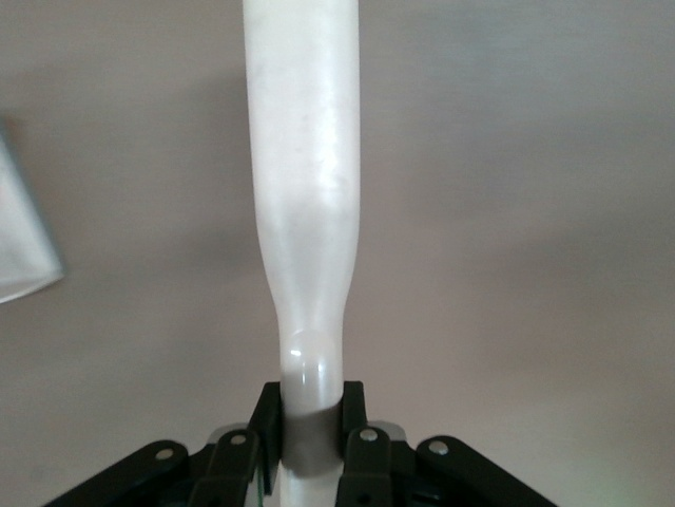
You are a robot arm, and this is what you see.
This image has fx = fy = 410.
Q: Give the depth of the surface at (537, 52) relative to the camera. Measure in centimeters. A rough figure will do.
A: Depth: 29 centimeters.
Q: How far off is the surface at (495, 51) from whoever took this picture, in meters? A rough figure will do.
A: Approximately 0.29 meters.
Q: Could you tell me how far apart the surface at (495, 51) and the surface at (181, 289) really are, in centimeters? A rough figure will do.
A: About 31 centimeters, straight-line.
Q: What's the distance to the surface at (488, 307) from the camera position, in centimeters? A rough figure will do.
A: 34 centimeters from the camera.
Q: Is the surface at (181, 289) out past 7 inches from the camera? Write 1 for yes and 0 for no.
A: 1
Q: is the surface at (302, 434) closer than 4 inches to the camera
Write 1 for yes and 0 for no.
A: 0
